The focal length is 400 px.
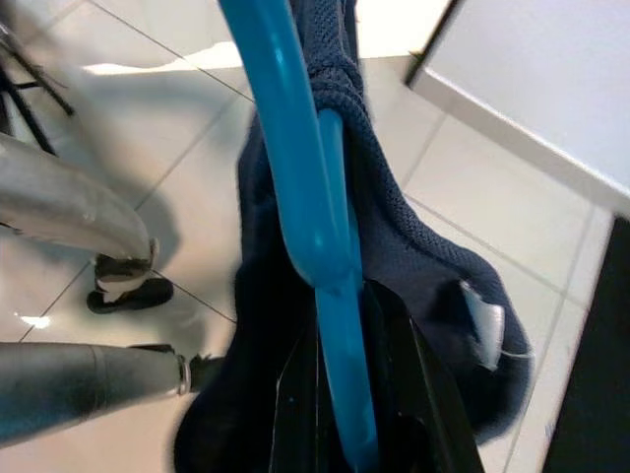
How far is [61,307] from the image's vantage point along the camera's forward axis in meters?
0.844

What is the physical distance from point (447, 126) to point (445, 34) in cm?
23.4

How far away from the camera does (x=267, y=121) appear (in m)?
0.062

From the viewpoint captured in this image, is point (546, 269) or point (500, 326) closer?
point (500, 326)

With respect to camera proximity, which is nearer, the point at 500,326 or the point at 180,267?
the point at 500,326

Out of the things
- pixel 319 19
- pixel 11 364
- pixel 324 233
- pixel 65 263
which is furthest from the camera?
pixel 65 263

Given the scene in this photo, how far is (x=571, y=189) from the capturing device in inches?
42.59

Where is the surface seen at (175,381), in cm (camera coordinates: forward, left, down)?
(57.3, 20.2, 22.1)

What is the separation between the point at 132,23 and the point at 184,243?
0.667 meters

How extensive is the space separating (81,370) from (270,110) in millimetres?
417

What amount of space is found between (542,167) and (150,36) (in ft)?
3.746

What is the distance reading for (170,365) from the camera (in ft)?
1.829

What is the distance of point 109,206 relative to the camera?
0.485m

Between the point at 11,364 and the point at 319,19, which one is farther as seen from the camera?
the point at 11,364

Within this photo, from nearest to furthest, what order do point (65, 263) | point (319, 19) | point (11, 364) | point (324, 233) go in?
point (324, 233)
point (319, 19)
point (11, 364)
point (65, 263)

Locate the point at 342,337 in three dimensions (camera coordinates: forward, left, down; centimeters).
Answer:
(6.7, -0.5, 1.8)

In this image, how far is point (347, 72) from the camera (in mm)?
93

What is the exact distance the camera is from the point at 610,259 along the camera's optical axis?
102.5cm

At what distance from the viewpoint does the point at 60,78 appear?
3.294 feet

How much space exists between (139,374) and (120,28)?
100.8cm

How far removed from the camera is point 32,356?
342 millimetres

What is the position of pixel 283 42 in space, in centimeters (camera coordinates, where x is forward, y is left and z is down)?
(6.0, 0.5, -2.8)

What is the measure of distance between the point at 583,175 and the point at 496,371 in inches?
45.45
